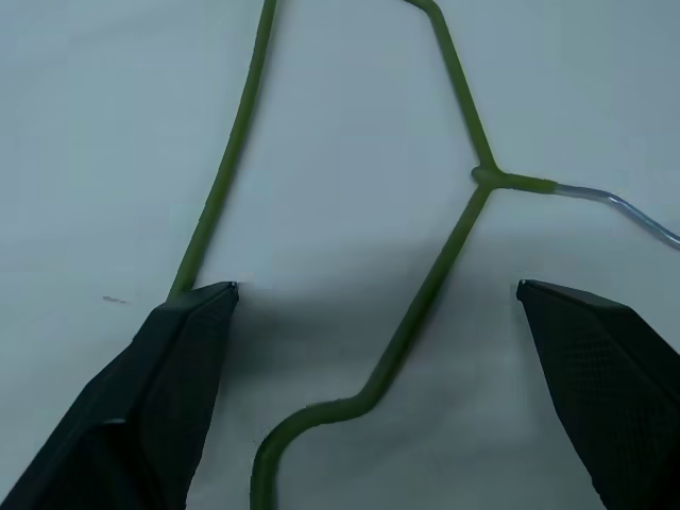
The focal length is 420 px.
[request] I wonder if the point at (274, 387) is further away from the camera than the point at (464, 193).
A. No B. Yes
[reply] A. No
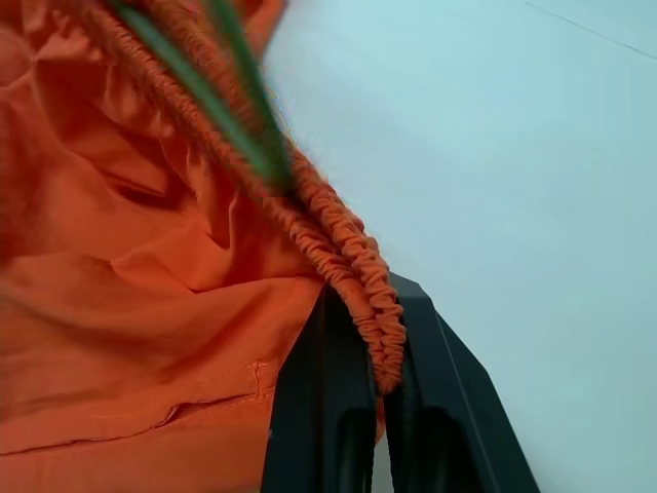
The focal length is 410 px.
[request] I wonder if the point at (74, 240) is further away from the camera than the point at (264, 298).
A. No B. Yes
[reply] B. Yes
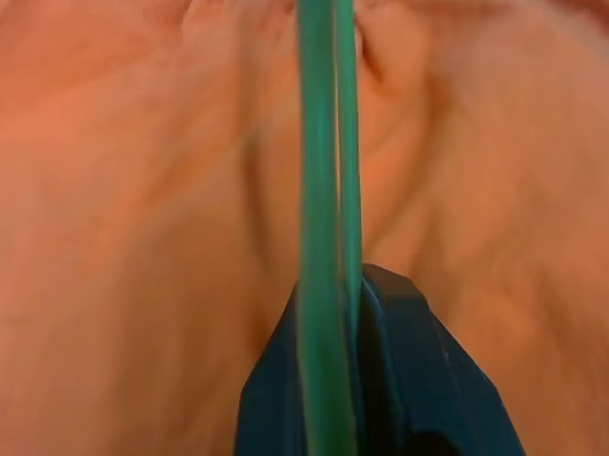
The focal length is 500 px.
[request] I wonder if the point at (519, 341) is further away from the camera than the point at (254, 421).
A. No B. Yes
[reply] B. Yes
